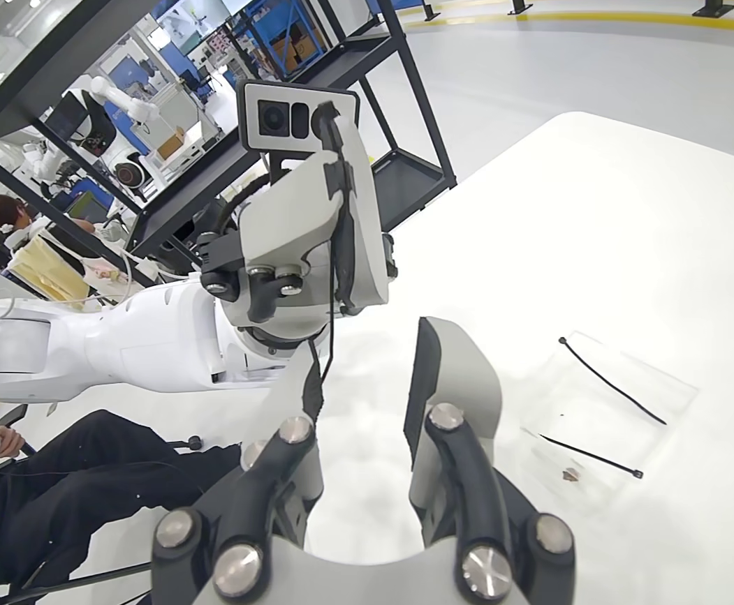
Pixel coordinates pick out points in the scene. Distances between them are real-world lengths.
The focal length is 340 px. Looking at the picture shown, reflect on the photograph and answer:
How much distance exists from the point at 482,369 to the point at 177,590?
83 millimetres

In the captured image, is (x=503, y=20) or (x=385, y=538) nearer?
(x=385, y=538)

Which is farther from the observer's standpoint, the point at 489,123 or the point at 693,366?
the point at 489,123

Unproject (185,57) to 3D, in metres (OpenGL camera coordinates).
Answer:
(-1.542, 2.073, -2.877)

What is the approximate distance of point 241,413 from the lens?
4.293 feet

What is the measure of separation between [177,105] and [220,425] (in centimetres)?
177.7

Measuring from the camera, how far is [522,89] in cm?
179.5

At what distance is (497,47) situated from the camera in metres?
2.25

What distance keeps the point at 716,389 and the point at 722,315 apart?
0.07 metres

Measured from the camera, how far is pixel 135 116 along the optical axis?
154.1 cm

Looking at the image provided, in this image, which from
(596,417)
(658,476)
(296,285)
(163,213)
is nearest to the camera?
(296,285)

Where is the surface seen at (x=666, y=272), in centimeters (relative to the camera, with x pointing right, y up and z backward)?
(28.3, 2.8, -29.8)

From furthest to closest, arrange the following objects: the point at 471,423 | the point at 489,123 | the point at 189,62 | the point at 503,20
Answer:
the point at 189,62, the point at 503,20, the point at 489,123, the point at 471,423

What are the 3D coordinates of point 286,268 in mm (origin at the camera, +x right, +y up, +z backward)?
(-31, 12, -131)

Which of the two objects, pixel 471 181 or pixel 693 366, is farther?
pixel 471 181

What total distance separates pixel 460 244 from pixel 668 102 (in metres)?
1.53

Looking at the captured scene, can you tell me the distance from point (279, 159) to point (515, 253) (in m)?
0.30

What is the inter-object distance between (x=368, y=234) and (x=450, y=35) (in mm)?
3415

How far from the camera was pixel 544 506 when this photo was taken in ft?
0.79

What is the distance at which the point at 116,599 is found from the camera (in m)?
1.01

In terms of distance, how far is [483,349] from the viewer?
0.35 metres

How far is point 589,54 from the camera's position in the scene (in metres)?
1.73

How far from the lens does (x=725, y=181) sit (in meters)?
0.32
